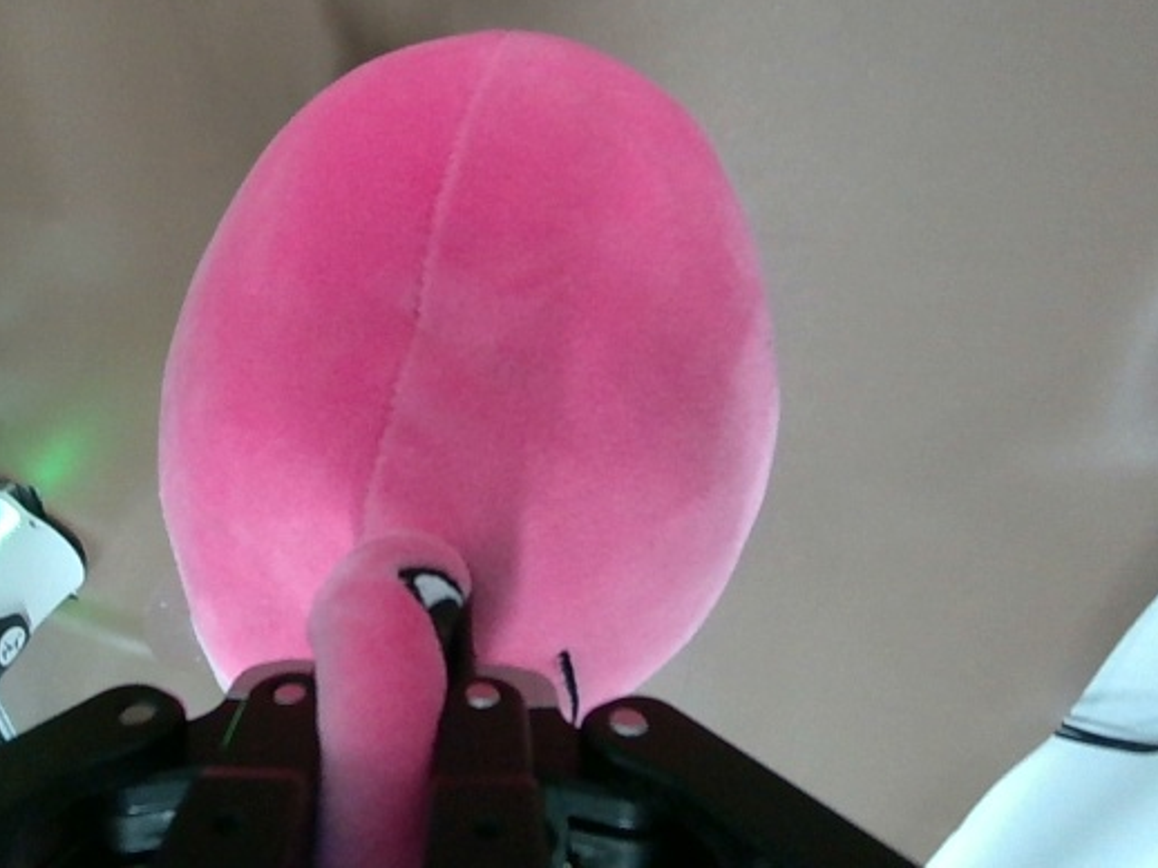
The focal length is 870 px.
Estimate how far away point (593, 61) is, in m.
0.190
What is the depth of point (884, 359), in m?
0.563
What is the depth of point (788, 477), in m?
0.637
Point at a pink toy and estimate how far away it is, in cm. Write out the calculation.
Position in the image: (472, 354)
Opposite edges: (185, 580), (754, 257)
Span in the image = √((754 - 185)² + (580 - 257)²) = 654 px
Real span ≈ 13.1 cm
Depth = focal length × real span / span in the image = 870 × 13.1 / 654 = 17.4 cm
